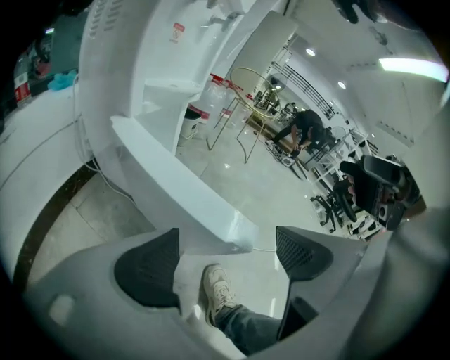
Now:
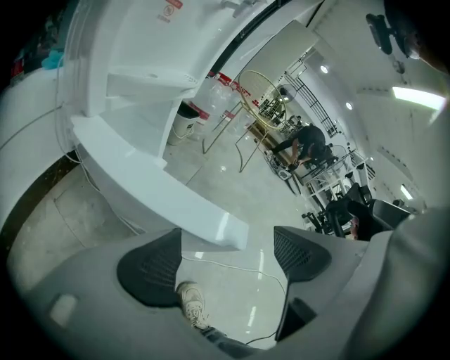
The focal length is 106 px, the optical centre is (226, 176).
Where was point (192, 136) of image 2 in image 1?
[196, 136]
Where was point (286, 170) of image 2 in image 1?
[289, 157]
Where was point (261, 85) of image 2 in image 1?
[252, 79]
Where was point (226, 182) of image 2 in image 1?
[233, 173]
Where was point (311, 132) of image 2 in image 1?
[308, 116]
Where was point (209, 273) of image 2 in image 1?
[231, 255]
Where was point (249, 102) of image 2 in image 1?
[244, 96]
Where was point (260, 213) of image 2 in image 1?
[269, 198]
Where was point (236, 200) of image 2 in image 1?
[246, 189]
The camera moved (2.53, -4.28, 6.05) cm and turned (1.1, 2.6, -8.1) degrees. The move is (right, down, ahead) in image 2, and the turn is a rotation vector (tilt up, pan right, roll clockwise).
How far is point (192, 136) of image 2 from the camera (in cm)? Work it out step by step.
In image 1: (196, 136)
Lens distortion: small
Corrected for the turn = (196, 136) rotated by (-1.1, -2.6, 8.1) degrees = (197, 134)
Disparity in x = 197 - 192 = 5 px, too small to triangulate
Estimated depth ≈ 77.7 cm
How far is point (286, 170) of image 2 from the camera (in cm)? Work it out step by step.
In image 1: (289, 157)
Lens distortion: too large to triangulate
Estimated depth ≈ 151.5 cm
